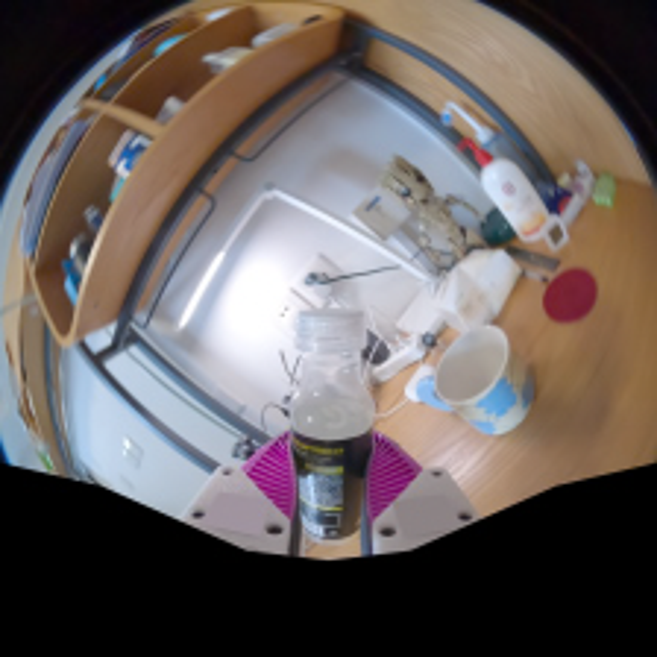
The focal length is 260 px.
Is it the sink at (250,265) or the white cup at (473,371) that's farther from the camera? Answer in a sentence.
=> The sink lies farther out.
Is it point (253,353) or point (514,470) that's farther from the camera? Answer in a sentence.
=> Point (253,353) lies farther out.
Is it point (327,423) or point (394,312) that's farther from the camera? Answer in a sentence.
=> Point (394,312) lies farther out.
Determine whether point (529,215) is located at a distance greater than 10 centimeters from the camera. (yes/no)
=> yes
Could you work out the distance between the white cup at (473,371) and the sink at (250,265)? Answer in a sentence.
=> It's about 46.8 centimeters.
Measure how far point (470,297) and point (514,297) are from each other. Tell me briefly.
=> Somewhere around 7.4 centimeters.
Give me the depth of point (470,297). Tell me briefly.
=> Roughly 31.9 centimeters from the viewpoint.
